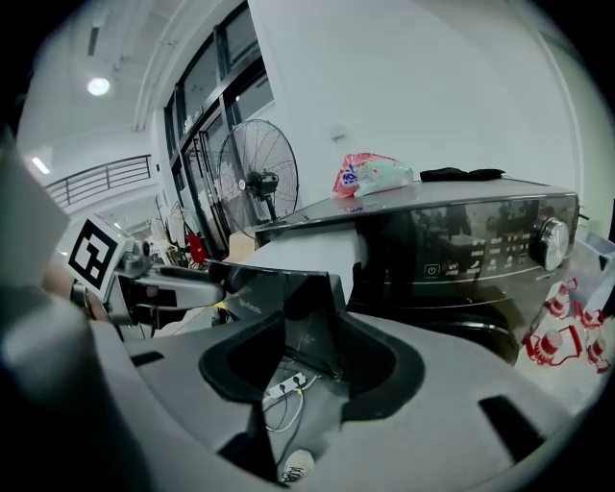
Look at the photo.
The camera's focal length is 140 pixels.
The camera's distance to pixel (x=420, y=253) comes out to 5.6 inches.
Pixel (x=440, y=238) sits 5.0 inches from the camera.
The distance from the camera to pixel (x=429, y=224) is 5.1 inches.
Pixel (x=208, y=303) is at a depth of 5.1 inches.
The estimated depth of pixel (x=207, y=142) from the camera is 71.3 inches.
Straight-line distance, pixel (x=440, y=238) to pixel (x=207, y=142): 117.0 inches.
